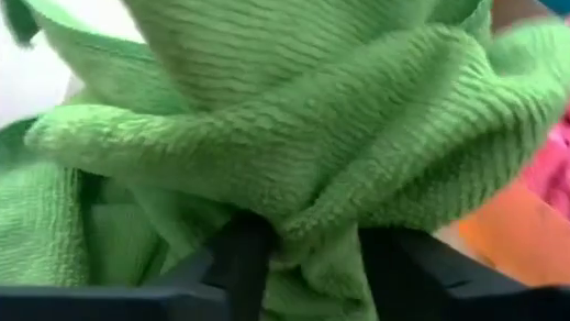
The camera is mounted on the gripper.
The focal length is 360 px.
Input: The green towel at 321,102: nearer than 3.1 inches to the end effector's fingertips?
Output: yes
